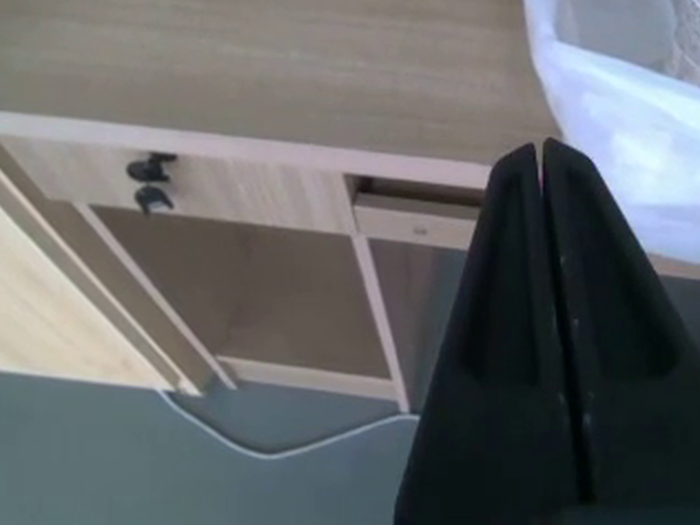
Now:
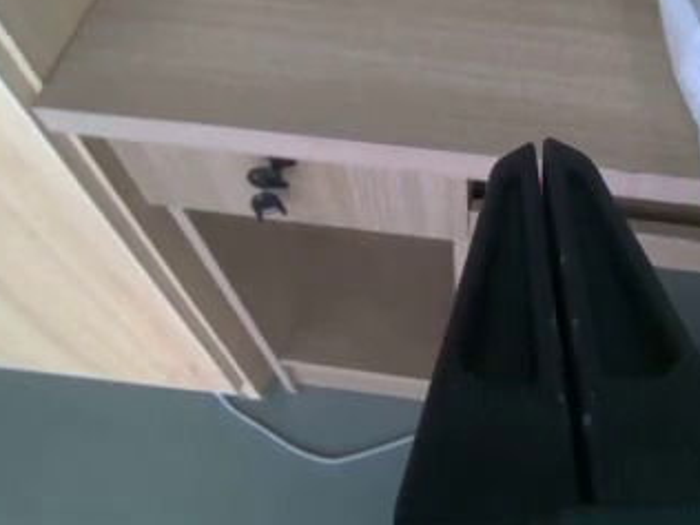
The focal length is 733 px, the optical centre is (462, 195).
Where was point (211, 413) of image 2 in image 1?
[155, 410]
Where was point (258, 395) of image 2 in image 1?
[197, 391]
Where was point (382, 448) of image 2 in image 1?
[320, 443]
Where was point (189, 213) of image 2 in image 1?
[95, 209]
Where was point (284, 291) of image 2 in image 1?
[217, 287]
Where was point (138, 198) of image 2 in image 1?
[38, 193]
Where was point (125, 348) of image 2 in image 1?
[54, 344]
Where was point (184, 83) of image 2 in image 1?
[61, 78]
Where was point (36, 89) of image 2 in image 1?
out of view
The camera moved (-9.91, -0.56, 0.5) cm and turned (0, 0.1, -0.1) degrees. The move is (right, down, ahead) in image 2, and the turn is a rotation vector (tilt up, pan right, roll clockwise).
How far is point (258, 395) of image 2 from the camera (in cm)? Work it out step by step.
In image 1: (197, 391)
Lens distortion: small
Without the rotation = (197, 391) rotated by (0, -0.1, 0.1) degrees = (195, 391)
Shift in x = 195 − 258 = -63 px
Pixels from centre = 195 − 462 = -267 px
Depth = (focal length × move right − pixels from centre × move ahead) / shift = (733 × (-9.91) − (-267) × 0.5) / (-63) = (-7264.03 − (-133.5)) / (-63) = -7130.53 / (-63) = 113.2 cm
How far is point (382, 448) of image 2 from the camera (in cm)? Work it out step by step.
In image 1: (320, 443)
Lens distortion: small
Without the rotation = (320, 443) rotated by (0, -0.1, 0.1) degrees = (318, 443)
Shift in x = 318 − 382 = -64 px
Pixels from centre = 318 − 462 = -144 px
Depth = (focal length × move right − pixels from centre × move ahead) / shift = (733 × (-9.91) − (-144) × 0.5) / (-64) = (-7264.03 − (-72)) / (-64) = -7192.03 / (-64) = 112.4 cm
